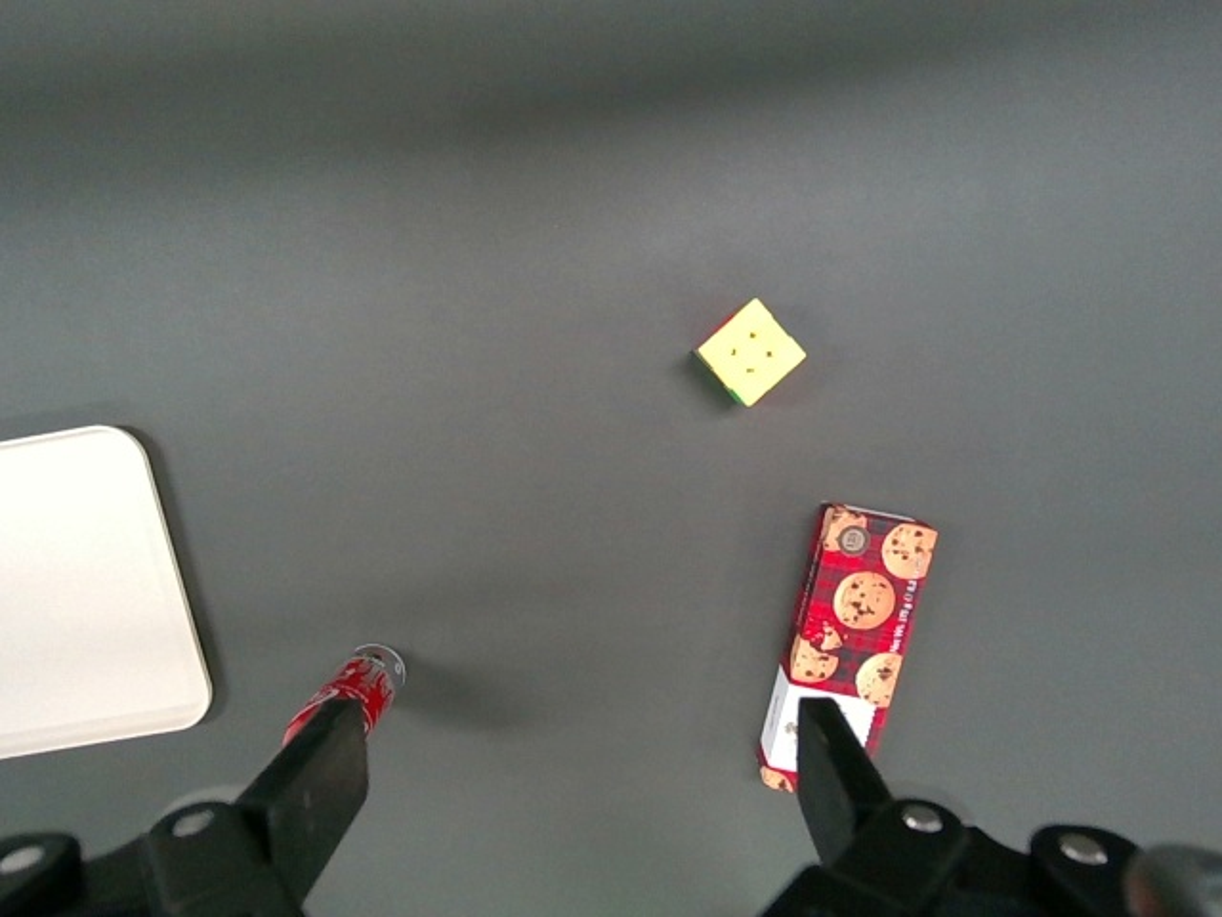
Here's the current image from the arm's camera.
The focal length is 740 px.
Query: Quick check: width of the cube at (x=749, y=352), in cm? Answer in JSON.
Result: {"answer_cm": 5.7}
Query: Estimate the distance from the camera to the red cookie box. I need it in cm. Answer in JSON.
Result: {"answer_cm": 56.8}
